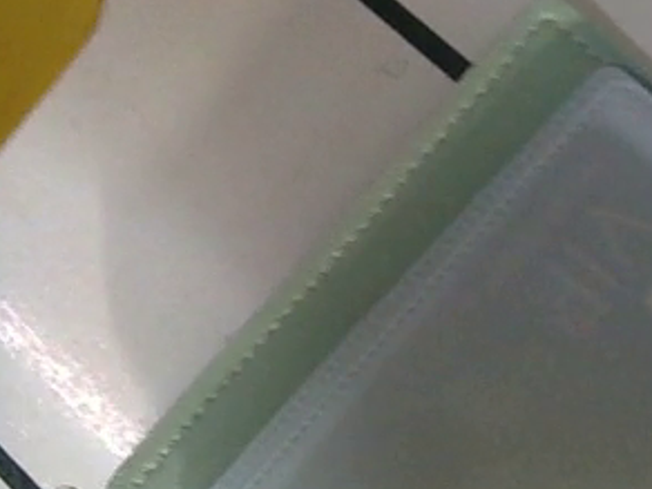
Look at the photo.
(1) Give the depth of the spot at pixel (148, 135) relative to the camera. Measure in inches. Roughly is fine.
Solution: Approx. 6 inches.
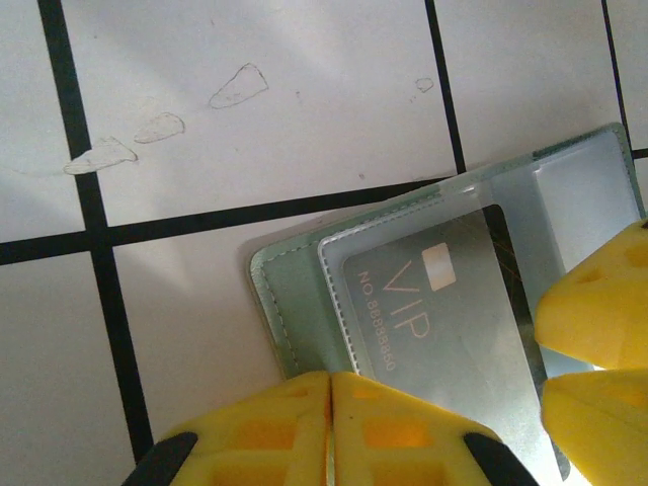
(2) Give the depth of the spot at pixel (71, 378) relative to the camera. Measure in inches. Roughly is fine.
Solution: Approx. 3 inches.
